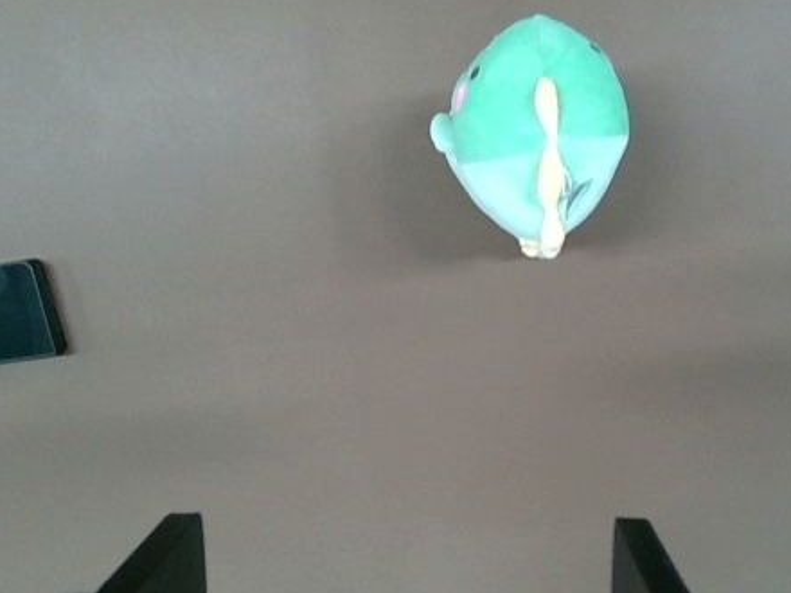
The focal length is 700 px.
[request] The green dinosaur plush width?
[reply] around 111mm
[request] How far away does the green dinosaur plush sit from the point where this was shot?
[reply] around 374mm
